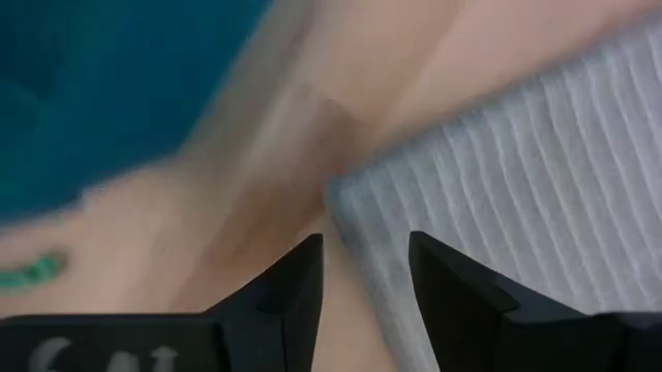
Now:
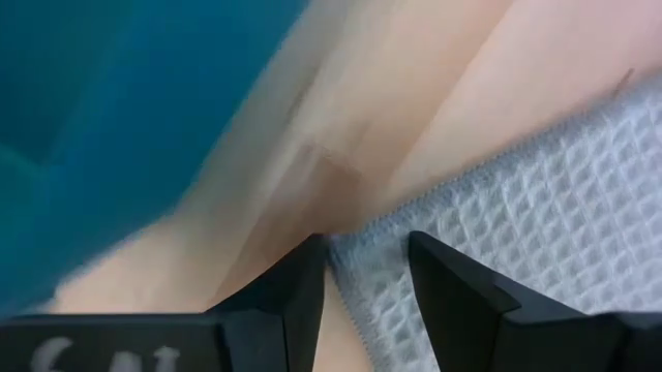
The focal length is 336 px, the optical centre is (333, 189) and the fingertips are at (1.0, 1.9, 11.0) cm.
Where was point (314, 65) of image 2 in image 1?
[309, 18]
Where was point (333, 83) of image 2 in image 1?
[327, 33]
